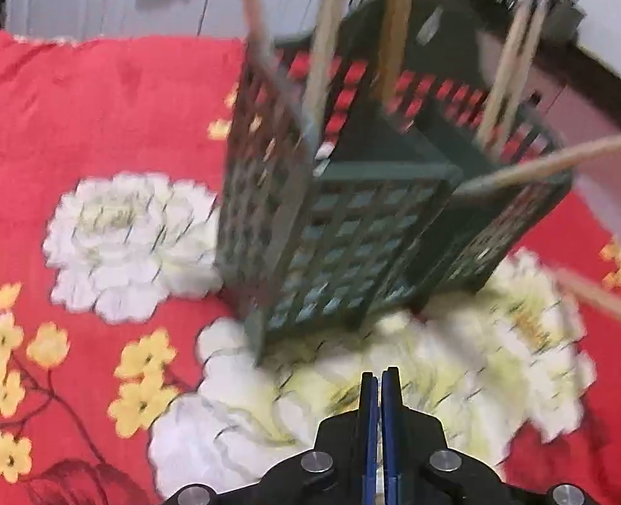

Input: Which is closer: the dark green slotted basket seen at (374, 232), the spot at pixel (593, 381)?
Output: dark green slotted basket seen at (374, 232)
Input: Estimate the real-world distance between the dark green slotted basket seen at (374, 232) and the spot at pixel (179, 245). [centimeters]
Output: 11.4
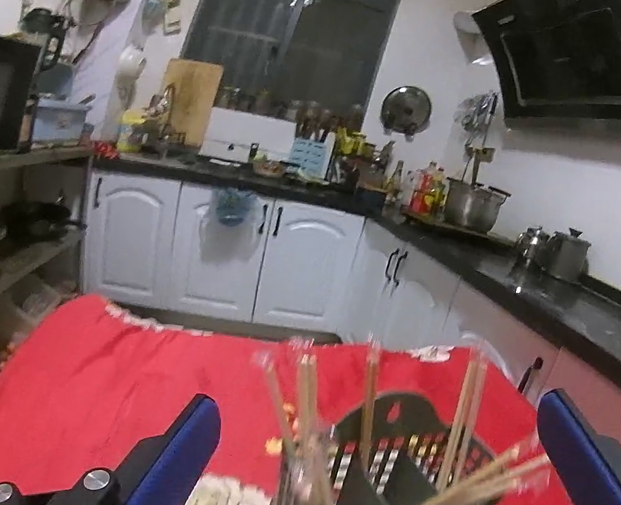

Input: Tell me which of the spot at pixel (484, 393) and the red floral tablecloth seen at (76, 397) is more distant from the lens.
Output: spot at pixel (484, 393)
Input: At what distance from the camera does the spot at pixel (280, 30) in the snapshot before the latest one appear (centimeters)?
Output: 142.5
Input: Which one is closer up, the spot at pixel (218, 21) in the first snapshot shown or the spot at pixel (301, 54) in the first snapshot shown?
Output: spot at pixel (301, 54) in the first snapshot shown
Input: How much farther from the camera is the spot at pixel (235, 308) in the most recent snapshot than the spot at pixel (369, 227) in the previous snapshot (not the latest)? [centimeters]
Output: 162.1
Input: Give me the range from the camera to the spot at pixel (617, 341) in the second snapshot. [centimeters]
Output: 51.4
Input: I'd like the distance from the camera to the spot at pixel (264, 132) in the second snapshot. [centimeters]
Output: 209.2
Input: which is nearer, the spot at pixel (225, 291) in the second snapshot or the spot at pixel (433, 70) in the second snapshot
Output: spot at pixel (225, 291) in the second snapshot
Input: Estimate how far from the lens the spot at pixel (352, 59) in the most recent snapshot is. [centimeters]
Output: 214.8
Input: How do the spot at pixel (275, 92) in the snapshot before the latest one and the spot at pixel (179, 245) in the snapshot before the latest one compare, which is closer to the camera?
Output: spot at pixel (275, 92) in the snapshot before the latest one
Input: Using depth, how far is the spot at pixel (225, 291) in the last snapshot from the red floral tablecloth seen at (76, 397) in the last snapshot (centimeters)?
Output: 135.9
